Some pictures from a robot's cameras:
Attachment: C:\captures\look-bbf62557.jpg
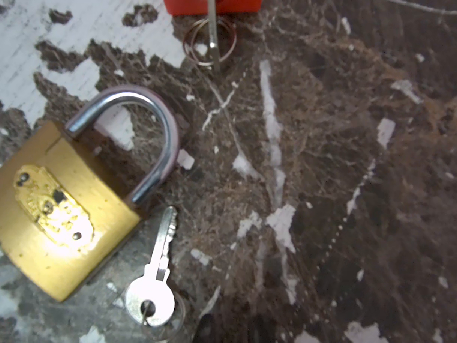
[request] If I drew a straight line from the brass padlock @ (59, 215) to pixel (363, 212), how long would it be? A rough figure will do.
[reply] about 114 millimetres
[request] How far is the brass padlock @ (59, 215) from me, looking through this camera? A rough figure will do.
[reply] about 85 millimetres
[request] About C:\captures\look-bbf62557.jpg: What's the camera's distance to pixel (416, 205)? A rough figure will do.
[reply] about 104 millimetres
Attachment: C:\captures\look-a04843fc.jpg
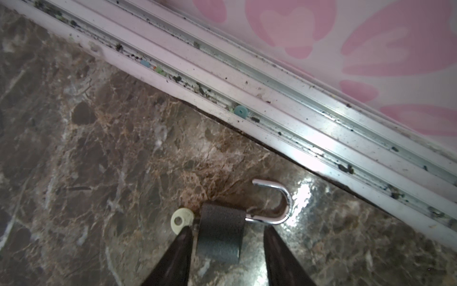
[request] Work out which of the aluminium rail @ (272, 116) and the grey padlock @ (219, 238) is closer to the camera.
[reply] the grey padlock
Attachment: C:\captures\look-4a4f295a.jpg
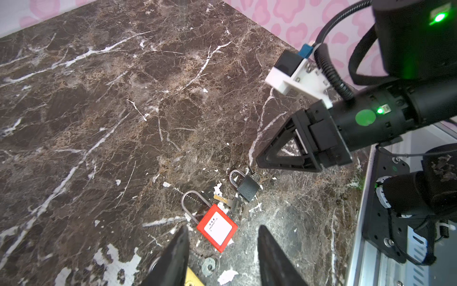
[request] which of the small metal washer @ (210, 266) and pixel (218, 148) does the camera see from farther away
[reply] pixel (218, 148)
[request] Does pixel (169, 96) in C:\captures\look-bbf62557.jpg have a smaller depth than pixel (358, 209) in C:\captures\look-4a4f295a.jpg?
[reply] yes
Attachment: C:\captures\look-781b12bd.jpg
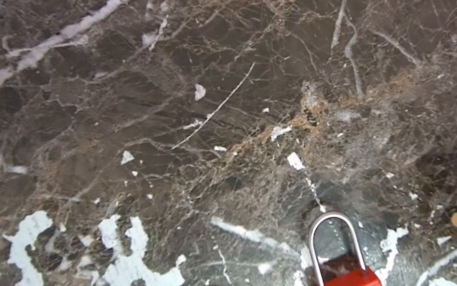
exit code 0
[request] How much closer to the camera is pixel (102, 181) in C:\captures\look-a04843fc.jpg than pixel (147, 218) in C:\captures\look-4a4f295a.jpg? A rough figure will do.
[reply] 111 millimetres
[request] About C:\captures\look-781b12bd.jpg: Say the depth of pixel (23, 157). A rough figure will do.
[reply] about 211 millimetres
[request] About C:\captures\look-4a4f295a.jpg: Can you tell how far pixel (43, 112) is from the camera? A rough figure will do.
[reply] about 255 millimetres
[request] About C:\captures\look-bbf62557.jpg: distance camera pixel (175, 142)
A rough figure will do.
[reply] about 93 millimetres
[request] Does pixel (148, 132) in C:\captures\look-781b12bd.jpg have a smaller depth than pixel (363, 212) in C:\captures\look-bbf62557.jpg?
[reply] no
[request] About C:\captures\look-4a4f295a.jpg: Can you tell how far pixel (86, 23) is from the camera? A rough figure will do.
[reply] about 346 millimetres
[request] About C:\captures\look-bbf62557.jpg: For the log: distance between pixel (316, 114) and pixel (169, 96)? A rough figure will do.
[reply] about 62 millimetres
